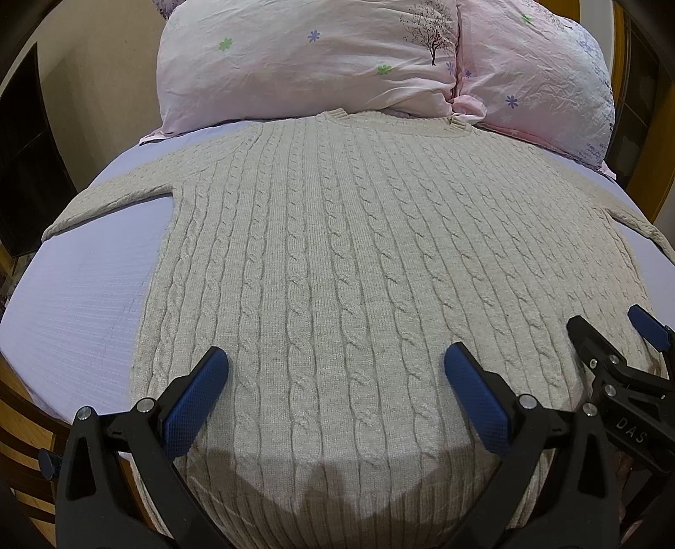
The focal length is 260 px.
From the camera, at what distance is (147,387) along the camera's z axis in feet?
0.301

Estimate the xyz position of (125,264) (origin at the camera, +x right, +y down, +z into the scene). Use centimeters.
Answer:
(-15.6, -0.8, 14.9)

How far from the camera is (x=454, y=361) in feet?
0.312

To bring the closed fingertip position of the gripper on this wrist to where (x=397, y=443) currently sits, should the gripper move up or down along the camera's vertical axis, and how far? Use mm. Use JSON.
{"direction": "down", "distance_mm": 30}

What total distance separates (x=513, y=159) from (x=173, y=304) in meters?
0.402

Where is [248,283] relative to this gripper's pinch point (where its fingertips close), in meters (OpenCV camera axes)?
(-0.045, -0.031, 0.004)

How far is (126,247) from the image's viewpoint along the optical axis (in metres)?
0.161

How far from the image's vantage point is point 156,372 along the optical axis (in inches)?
3.84

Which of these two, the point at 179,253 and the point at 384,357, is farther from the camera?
the point at 179,253

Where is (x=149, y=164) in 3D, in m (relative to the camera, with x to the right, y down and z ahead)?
(-0.241, -0.145, 0.255)

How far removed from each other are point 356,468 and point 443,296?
0.093 metres

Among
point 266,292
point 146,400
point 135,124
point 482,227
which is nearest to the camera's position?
point 146,400

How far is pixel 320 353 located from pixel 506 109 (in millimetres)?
495

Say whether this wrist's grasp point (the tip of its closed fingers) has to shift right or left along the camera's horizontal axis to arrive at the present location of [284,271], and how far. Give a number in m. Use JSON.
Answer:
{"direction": "left", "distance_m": 0.026}

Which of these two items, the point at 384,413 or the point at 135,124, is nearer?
the point at 384,413

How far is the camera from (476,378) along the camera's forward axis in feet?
0.252

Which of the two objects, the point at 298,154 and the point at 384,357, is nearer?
the point at 384,357

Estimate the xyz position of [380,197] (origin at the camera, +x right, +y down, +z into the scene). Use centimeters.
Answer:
(3.4, -5.8, 18.6)

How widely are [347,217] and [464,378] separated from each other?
12.2 centimetres

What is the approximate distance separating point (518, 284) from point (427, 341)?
7.8 cm

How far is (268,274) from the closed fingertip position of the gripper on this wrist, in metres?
0.051

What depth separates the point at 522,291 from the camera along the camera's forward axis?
128 mm

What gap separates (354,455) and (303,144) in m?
0.276

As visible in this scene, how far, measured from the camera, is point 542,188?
221 millimetres

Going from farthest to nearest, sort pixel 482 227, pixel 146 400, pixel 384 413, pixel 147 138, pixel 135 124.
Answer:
pixel 135 124
pixel 147 138
pixel 482 227
pixel 384 413
pixel 146 400

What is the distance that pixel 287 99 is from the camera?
0.323 metres

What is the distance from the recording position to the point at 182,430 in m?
0.061
